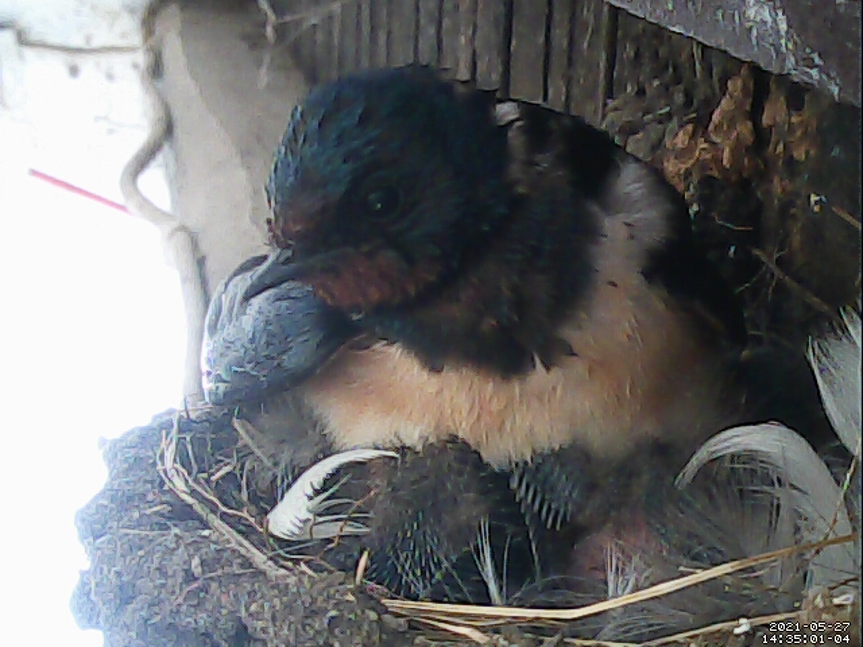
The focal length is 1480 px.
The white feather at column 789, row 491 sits 17 cm from the camera.
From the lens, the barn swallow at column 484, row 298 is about 18 cm away.
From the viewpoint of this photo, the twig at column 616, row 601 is 17 cm away.
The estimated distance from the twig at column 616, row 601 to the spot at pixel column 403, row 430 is 4 cm.
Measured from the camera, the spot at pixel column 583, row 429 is 18 cm away.
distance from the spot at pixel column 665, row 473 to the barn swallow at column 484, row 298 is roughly 3 cm
